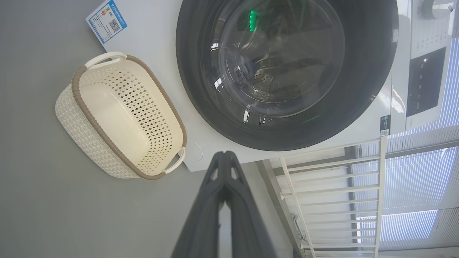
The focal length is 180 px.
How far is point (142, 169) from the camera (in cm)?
44.6
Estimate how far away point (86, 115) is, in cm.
28.8
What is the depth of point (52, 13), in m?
0.380
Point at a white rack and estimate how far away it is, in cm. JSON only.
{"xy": [335, 204], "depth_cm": 156.7}
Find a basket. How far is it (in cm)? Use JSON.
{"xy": [118, 118], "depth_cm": 47.9}
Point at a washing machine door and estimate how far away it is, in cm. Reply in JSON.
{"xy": [369, 71], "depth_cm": 34.7}
